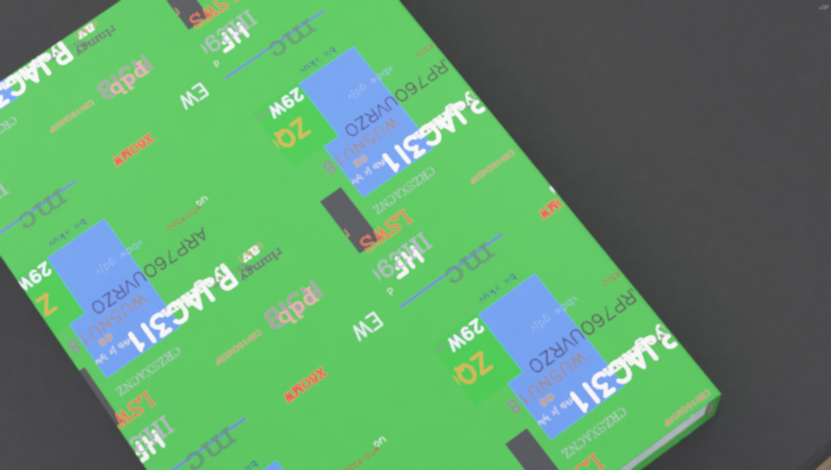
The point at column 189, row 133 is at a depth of 60cm.
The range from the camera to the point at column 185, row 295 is 58cm.
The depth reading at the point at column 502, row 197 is 59cm.
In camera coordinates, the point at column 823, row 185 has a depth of 61cm.
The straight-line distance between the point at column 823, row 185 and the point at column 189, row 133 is 21cm.
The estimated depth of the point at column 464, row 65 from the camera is 63cm.
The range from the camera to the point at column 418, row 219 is 59cm.
